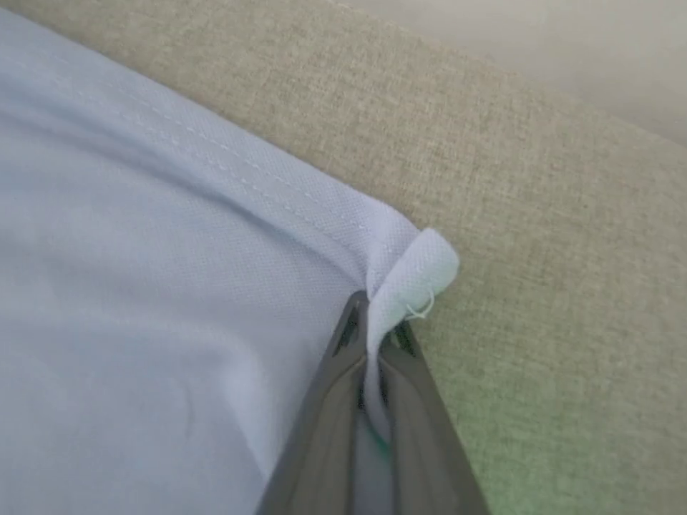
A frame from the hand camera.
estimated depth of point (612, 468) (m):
0.093
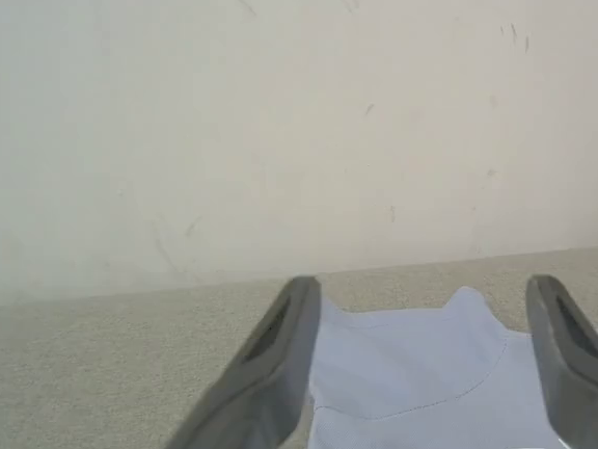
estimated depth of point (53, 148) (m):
0.568
